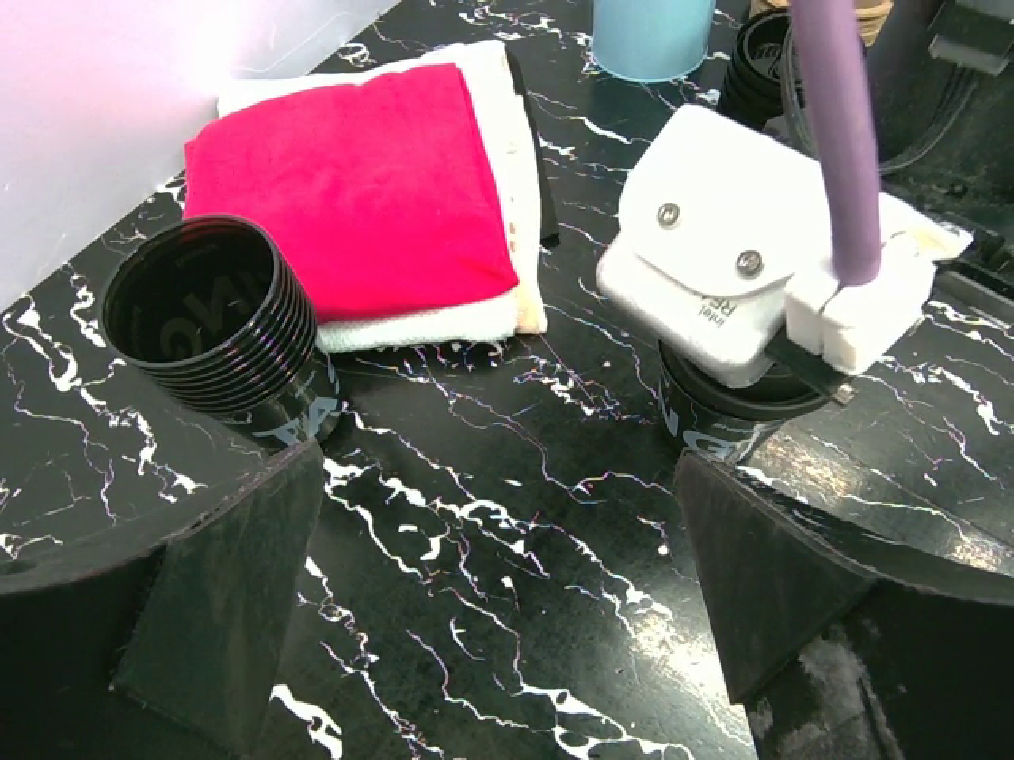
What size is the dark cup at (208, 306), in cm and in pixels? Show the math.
Real size ≈ 13.8 cm
Opposite edges: (136, 252), (339, 406)
Size in pixels = √((339 - 136)² + (406 - 252)²) = 255 px
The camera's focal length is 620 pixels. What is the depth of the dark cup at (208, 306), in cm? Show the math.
Depth = focal length × real size / size in pixels = 620 × 13.8 / 255 = 33.6 cm
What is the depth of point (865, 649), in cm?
7.4
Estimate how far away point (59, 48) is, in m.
0.43
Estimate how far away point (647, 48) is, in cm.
52.3
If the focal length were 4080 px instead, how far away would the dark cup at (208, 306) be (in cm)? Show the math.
Depth = focal length × real size / size in pixels = 4080 × 13.8 / 255 = 220.8 cm
